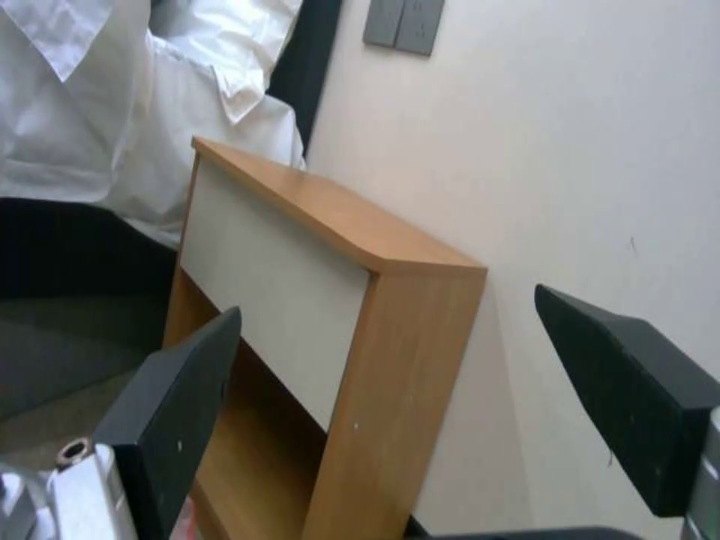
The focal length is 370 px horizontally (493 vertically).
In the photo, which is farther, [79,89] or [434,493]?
[434,493]

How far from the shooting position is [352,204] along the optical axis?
61.3 cm

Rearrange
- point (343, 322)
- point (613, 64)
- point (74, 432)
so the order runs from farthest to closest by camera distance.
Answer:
point (74, 432) > point (613, 64) > point (343, 322)

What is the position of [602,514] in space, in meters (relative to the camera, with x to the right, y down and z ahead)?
(0.350, 0.262, 0.518)

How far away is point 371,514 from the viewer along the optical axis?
1.794 feet

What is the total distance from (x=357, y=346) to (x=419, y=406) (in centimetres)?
21.8

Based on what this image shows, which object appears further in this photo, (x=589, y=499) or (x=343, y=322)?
(x=589, y=499)

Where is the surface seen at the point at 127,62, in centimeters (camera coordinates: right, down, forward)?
(-25.5, -17.3, 39.6)

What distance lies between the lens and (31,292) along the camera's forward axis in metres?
0.57

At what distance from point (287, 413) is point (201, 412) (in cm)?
70.4

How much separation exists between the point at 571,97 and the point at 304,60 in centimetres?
55.1

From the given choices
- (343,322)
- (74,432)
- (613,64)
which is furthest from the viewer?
(74,432)

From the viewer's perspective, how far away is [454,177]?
0.66m

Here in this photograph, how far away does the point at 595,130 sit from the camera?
530mm

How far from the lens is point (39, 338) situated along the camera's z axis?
0.61m

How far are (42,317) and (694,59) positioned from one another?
1012 millimetres

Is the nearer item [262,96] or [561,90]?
[561,90]

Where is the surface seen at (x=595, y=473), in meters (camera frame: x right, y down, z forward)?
(0.343, 0.220, 0.524)

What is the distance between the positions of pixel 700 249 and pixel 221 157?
63.5 centimetres

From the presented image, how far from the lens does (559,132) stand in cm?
55.8

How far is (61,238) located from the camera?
0.56 metres

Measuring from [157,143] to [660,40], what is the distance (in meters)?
0.73

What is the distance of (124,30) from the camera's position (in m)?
0.37
